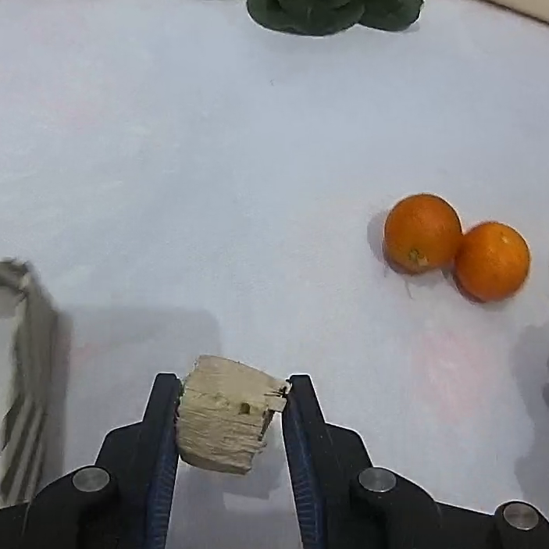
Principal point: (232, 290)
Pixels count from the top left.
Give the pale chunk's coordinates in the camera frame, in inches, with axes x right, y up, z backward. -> [0.0, -1.2, -4.1]
